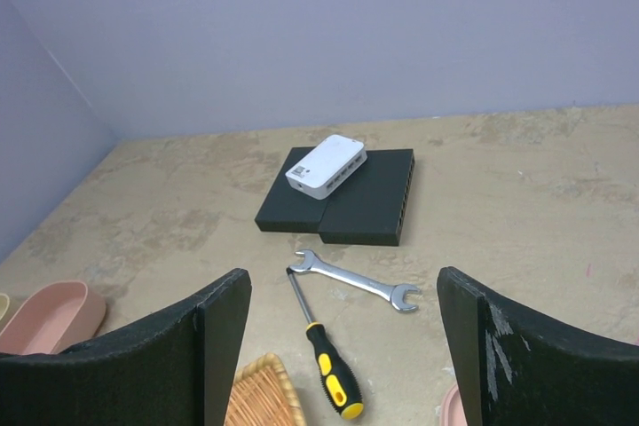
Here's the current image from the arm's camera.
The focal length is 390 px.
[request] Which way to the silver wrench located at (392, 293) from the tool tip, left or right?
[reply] From what I can see, right.
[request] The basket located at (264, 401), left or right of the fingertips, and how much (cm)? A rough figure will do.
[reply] Around 8 cm to the left.
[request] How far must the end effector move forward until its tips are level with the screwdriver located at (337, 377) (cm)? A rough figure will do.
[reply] 5 cm along the approach axis.
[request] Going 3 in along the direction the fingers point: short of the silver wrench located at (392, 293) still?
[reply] yes
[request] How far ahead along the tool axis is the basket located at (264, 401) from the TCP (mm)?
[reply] The basket located at (264, 401): 37 mm.
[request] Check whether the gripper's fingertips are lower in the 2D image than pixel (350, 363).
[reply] No.
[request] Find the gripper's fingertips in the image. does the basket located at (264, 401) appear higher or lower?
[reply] The basket located at (264, 401) is lower in the image.
